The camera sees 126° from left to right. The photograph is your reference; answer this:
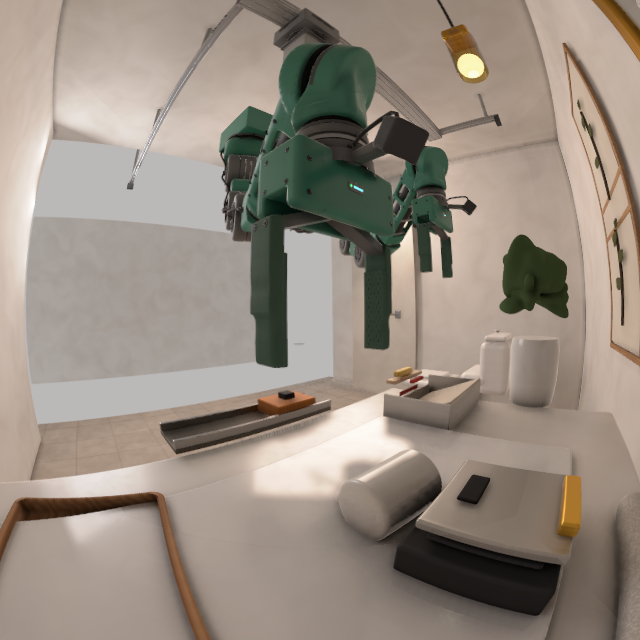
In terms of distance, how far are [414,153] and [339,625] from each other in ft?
0.95

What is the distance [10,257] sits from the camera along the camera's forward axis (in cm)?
107.4

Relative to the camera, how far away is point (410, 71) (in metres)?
1.42

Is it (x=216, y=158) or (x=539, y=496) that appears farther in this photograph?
(x=216, y=158)

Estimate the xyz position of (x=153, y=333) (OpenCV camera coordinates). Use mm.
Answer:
(-2932, 238, 4530)

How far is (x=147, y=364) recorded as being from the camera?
174.72 inches

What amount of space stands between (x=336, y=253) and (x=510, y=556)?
12.953 ft

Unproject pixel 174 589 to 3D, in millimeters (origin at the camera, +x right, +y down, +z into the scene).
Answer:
(-101, 188, 121)

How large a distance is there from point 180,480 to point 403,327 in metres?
3.08

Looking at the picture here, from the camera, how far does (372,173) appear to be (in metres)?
0.21

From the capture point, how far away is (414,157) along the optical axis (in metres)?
0.15

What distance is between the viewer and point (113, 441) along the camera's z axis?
1.83 metres

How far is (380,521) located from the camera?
0.18 metres

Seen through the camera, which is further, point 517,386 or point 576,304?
point 576,304

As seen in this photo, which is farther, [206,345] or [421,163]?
[206,345]

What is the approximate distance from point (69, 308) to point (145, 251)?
168.4 centimetres

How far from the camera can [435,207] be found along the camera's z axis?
502mm

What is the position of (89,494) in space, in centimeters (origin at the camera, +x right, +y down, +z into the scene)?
(-25.9, 19.6, 21.0)

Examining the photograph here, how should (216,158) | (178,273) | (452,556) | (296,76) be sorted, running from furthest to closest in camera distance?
(178,273)
(216,158)
(296,76)
(452,556)

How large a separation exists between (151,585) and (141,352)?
17.073 ft

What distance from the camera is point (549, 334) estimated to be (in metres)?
2.06

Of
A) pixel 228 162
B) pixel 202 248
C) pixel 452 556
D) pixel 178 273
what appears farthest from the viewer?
pixel 202 248

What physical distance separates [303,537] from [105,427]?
112.21 inches
